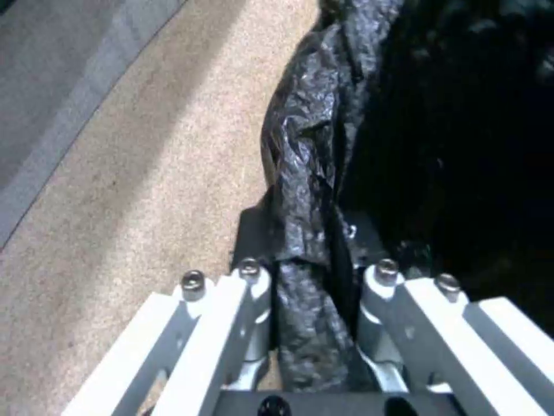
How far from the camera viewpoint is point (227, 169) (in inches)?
15.54

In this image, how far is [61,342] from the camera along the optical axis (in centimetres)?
31.3

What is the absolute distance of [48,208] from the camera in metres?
0.37

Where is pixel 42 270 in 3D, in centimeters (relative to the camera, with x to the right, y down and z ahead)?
(-28.9, 5.7, 34.2)

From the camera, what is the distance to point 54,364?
306 mm

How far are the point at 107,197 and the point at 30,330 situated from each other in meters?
0.14

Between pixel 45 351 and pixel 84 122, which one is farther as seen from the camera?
pixel 84 122

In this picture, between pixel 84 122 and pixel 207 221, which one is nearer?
pixel 207 221

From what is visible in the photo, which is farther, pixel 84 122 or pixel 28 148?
pixel 84 122

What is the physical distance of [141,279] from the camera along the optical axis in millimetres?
333

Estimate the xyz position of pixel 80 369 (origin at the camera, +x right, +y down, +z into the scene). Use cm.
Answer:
(-21.5, 13.2, 30.4)

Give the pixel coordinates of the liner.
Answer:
(300, 190)

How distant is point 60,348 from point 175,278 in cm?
13.5

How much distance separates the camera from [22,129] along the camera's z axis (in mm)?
340

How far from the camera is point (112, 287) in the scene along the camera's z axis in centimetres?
33.2

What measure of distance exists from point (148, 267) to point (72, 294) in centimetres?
9.2

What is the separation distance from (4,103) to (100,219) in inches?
5.41

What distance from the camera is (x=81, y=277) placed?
1.106 ft
